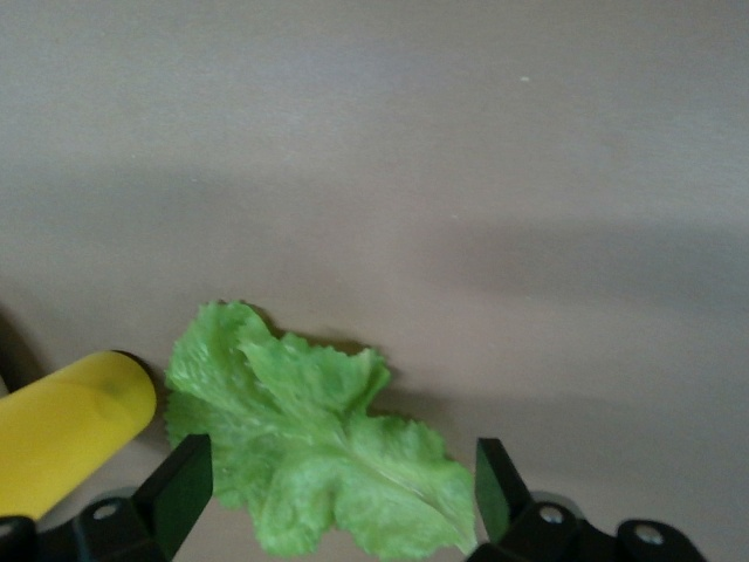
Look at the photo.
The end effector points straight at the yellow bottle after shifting 4.5 inches to the left and 0.1 inches up.
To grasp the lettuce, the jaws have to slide left.
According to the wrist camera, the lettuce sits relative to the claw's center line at 1.1 inches down.
